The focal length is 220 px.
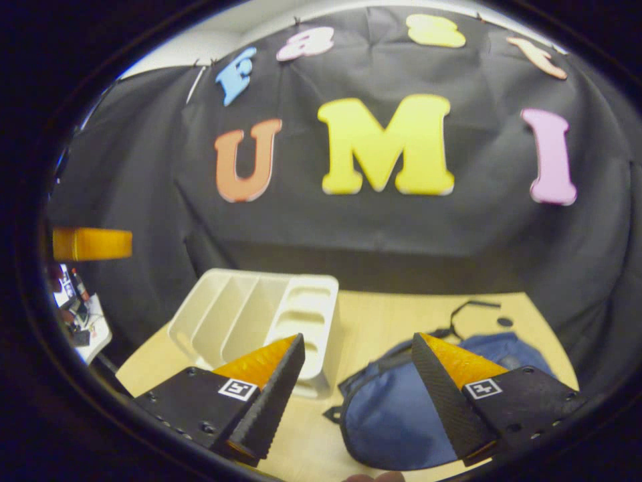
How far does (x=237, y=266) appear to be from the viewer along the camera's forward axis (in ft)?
2.908

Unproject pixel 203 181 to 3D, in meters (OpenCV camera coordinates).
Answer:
(-0.493, -0.287, 0.795)

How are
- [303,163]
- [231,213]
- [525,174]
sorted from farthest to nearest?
1. [231,213]
2. [303,163]
3. [525,174]

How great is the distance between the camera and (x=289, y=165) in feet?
2.118

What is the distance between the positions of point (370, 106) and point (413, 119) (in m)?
0.124

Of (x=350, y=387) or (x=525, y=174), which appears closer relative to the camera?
(x=350, y=387)

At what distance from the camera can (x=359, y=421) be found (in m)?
0.243

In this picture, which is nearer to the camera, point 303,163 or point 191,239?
point 303,163

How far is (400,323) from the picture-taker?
20.72 inches

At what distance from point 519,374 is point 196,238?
110.2 cm

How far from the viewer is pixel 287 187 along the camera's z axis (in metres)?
0.672

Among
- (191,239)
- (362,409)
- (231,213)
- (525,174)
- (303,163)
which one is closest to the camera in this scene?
(362,409)

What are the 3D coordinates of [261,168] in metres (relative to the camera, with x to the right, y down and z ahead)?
(-0.200, -0.274, 0.679)

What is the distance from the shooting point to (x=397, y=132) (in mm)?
489

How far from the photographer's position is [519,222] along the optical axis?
1.352 ft

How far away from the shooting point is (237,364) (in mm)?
94

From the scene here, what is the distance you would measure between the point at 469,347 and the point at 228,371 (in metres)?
0.498

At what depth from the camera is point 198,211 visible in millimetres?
860

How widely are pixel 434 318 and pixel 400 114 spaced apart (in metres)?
0.639

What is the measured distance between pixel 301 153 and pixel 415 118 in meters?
0.342

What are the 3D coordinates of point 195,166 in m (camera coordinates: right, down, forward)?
(-0.548, -0.372, 0.787)

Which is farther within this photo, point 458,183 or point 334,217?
point 334,217

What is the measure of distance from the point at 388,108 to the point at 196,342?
79.2 cm
